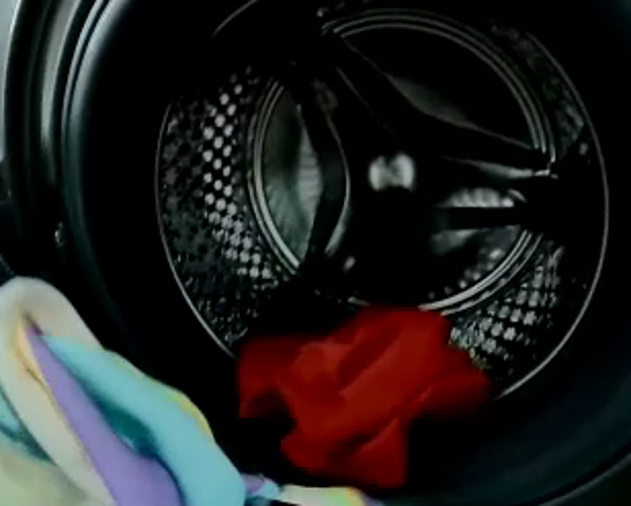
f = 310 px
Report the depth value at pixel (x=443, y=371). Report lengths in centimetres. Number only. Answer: 18.4
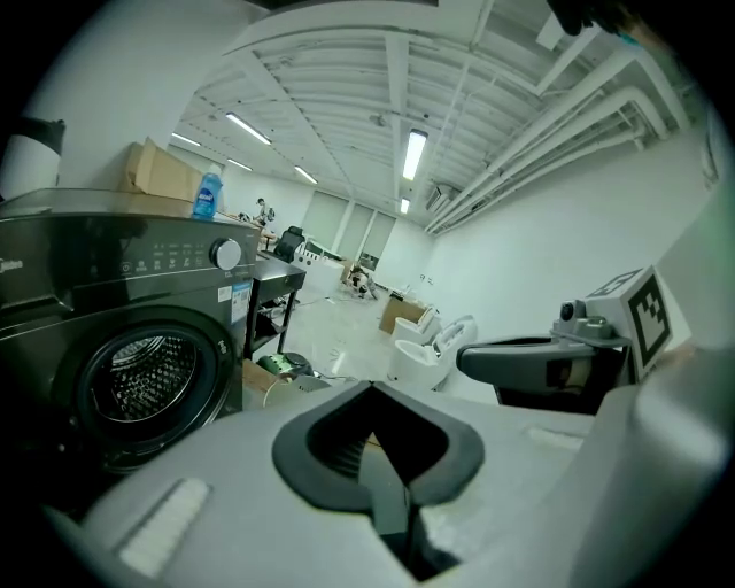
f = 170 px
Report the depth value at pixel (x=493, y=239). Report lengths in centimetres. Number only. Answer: 174.6
